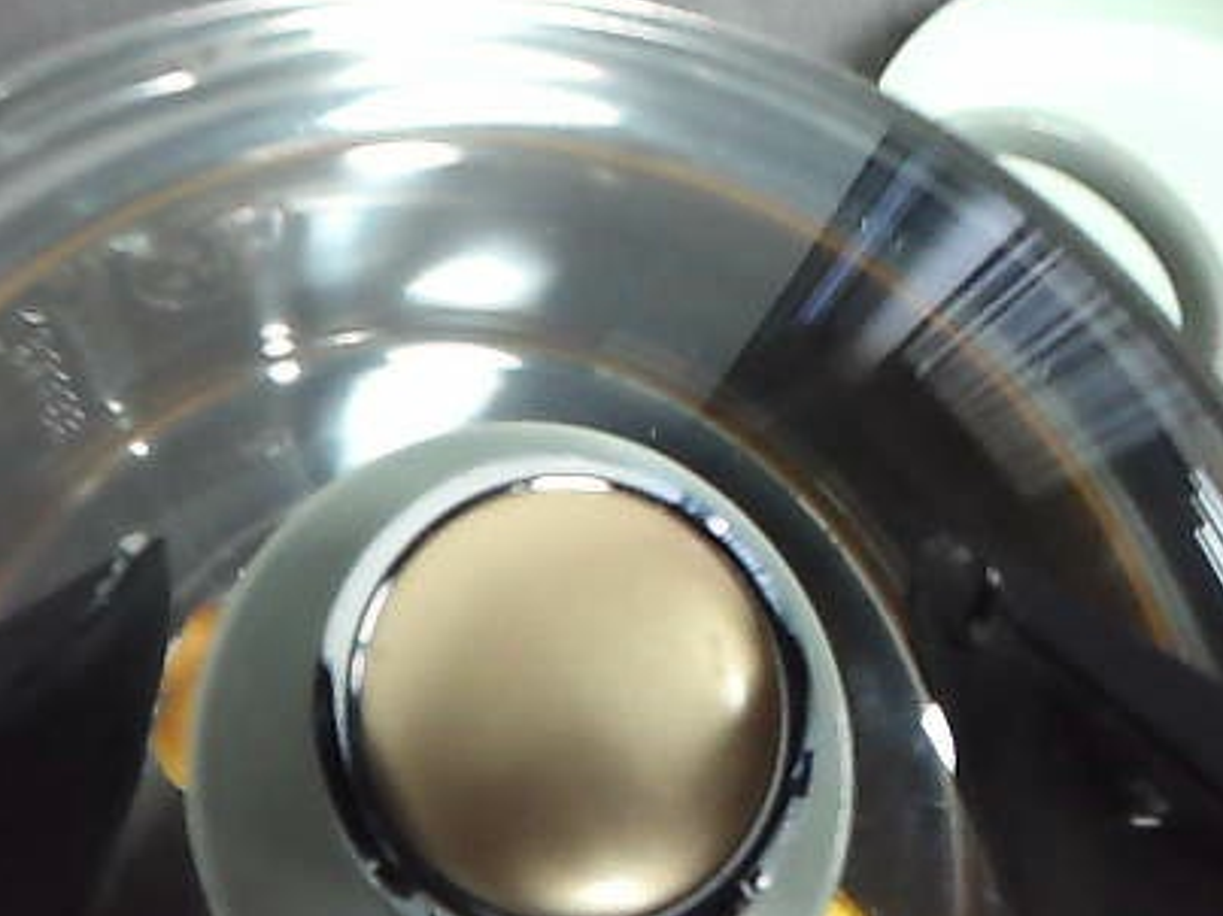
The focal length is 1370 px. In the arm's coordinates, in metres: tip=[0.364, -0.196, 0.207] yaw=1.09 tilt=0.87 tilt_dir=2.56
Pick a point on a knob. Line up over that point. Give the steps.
Knob: pixel (578, 708)
Where the gripper would land: (544, 580)
Gap right in the picture ≈ 0.002 m
Gap up in the picture ≈ -0.012 m
Picture right, in the arm's axes = (cos(yaw), sin(yaw)) = (cos(1.09), sin(1.09)) = (0.462, 0.887)
Picture up, in the arm's axes = (-sin(yaw), cos(yaw)) = (-0.887, 0.462)
Move = gap right × picture right + gap up × picture up = 0.002 × (0.462, 0.887) + (-0.012) × (-0.887, 0.462) = (0.012, -0.004) m
New position = tip + move = (0.364, -0.196) + (0.012, -0.004) = (0.376, -0.200) m
Length of the move = √(0.012² + (-0.004)²) = 0.013 m
Lined up before the move (within 0.02 m)? 0.013 < 0.02, so yes
